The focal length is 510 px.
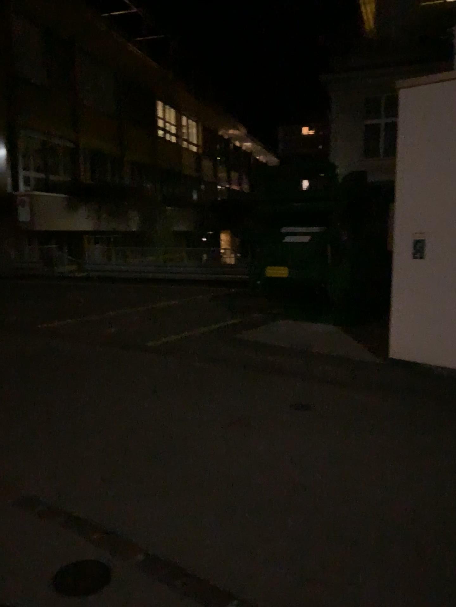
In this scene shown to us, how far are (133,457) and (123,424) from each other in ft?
2.20

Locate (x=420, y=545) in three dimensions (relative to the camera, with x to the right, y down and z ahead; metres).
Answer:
(1.03, 1.32, 2.69)

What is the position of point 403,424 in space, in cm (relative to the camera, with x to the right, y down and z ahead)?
(155, 112, 445)

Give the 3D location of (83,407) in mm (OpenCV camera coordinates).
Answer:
(-1330, 1028, 4684)

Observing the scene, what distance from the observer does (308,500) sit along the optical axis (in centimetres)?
311

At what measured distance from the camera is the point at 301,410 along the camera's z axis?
4.76 meters

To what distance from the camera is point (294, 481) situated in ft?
11.0

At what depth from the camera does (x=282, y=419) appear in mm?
4500

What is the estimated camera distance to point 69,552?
254 cm

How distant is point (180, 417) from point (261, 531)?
1842 millimetres

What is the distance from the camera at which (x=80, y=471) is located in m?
3.43

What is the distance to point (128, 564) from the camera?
2461 millimetres

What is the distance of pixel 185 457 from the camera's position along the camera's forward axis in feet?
12.1

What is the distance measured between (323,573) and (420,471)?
1.42m

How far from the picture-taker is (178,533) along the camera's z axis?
273cm
